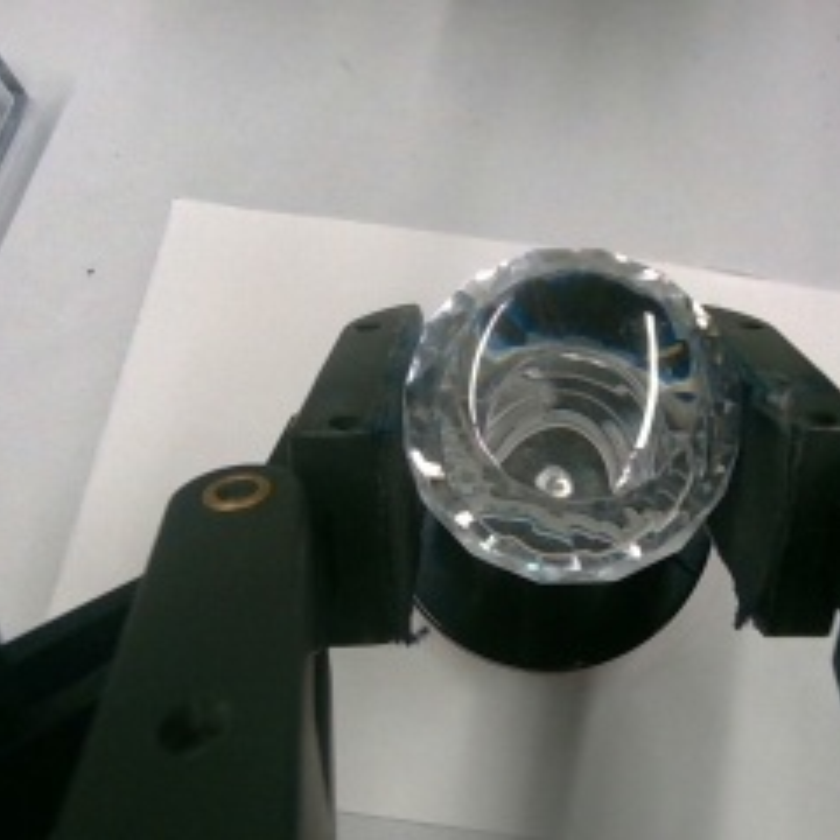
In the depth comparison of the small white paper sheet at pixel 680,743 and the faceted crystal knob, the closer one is the faceted crystal knob.
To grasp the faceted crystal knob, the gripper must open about 38 millimetres.
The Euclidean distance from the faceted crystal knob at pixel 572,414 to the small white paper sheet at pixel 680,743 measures 67 millimetres.
